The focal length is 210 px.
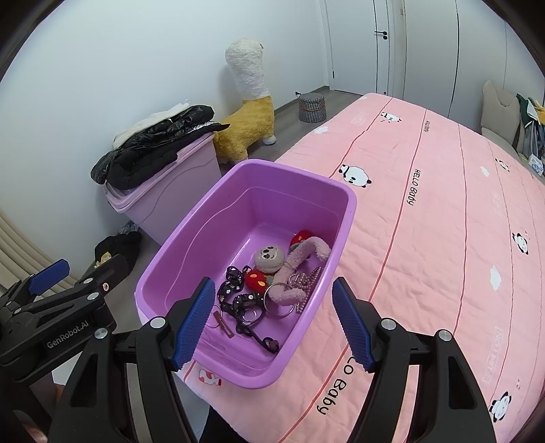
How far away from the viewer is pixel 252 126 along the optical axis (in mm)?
1391

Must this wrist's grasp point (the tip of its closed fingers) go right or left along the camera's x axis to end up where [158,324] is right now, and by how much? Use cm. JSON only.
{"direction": "left", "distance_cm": 5.1}

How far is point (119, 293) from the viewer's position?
103.7 cm

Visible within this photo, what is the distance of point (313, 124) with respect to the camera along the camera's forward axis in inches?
71.18

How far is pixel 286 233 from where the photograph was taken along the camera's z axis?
1.718 feet

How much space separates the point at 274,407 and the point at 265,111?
1.71 m

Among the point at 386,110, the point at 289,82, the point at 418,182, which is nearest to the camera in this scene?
the point at 418,182

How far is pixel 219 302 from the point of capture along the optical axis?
1.400 ft

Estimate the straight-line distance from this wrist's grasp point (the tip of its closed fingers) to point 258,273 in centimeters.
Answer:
31.4

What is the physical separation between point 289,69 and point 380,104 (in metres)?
1.48

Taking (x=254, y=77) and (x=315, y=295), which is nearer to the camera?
(x=315, y=295)

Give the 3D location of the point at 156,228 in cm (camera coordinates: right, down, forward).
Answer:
(-65.5, -2.4, 103.8)

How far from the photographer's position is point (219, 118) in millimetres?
1567

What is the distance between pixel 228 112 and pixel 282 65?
3.000 feet

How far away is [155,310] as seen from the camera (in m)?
0.27

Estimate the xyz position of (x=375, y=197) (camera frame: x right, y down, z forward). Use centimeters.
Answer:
(29.8, -10.4, 56.0)

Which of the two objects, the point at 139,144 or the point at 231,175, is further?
the point at 139,144

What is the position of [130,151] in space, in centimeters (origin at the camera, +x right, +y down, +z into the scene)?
(-70.1, -39.5, 79.0)

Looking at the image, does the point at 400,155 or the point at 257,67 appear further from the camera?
the point at 257,67

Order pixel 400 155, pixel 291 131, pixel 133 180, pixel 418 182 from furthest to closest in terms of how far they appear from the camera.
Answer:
pixel 291 131, pixel 133 180, pixel 400 155, pixel 418 182

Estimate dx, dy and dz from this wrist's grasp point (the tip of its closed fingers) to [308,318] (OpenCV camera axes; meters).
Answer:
(0.040, 0.066, 0.106)

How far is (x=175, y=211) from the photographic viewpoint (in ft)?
3.60

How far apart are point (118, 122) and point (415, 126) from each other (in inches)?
67.99

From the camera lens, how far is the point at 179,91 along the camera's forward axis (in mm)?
1145

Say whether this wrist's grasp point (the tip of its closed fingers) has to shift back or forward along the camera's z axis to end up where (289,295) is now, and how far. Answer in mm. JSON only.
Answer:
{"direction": "forward", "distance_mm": 188}

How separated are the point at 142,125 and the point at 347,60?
2601mm

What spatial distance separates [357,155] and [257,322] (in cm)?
63.4
